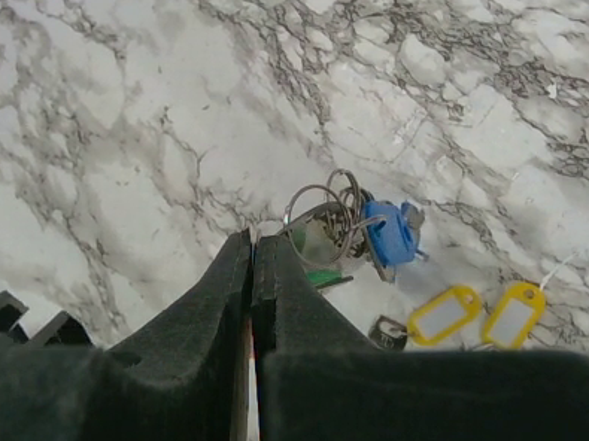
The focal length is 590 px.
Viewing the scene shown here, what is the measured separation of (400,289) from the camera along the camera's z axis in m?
0.381

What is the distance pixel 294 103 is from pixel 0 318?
27.4cm

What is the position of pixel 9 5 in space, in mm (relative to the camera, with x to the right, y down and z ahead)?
(-266, -201, 526)

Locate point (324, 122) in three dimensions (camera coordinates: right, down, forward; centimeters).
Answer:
(2.1, -6.8, 40.7)

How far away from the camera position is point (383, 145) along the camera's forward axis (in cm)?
39.1

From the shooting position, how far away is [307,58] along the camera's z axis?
0.415 m

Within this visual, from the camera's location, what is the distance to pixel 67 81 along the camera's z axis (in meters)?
0.494

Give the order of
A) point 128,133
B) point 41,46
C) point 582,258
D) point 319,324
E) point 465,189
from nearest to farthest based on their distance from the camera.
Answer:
point 319,324 → point 582,258 → point 465,189 → point 128,133 → point 41,46

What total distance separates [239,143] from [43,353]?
40.1cm

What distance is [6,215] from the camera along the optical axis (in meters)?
0.506

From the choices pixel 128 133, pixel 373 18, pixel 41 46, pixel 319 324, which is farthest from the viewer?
pixel 41 46

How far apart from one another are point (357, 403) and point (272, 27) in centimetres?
42.3

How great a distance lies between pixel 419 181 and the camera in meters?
0.381

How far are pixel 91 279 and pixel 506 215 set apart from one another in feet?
1.029

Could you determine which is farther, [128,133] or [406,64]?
[128,133]

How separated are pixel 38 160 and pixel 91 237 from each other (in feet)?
0.300

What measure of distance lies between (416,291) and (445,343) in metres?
0.035

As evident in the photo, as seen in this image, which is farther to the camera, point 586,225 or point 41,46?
point 41,46

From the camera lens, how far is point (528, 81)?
0.361 metres

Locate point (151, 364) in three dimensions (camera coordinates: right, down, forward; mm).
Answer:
(-17, 17, 72)

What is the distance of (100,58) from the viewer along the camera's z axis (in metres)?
0.483

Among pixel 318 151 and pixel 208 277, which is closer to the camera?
pixel 208 277

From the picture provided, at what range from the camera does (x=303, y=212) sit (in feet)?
1.337
